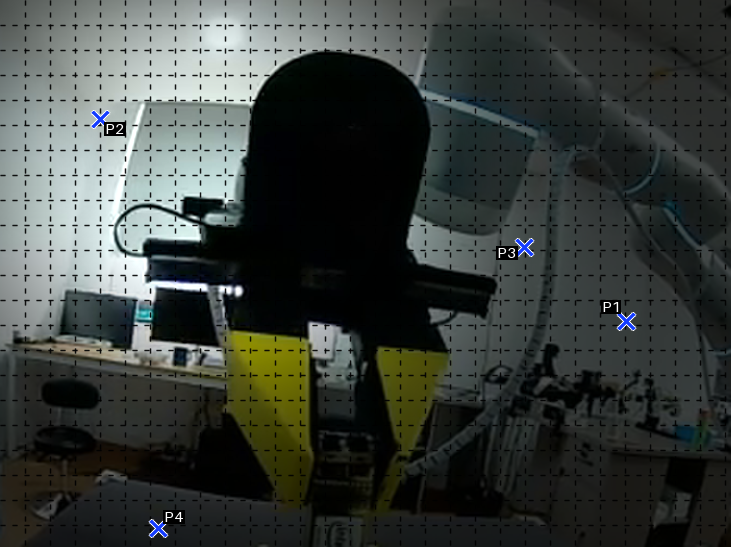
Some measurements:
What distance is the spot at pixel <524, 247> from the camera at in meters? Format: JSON {"value_m": 3.24}
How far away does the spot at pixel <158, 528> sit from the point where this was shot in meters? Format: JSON {"value_m": 0.43}
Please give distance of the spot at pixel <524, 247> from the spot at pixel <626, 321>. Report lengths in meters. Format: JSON {"value_m": 1.00}
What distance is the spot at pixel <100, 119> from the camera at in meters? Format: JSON {"value_m": 2.98}
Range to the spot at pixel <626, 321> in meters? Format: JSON {"value_m": 3.13}
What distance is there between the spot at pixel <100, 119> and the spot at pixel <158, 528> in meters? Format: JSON {"value_m": 3.47}
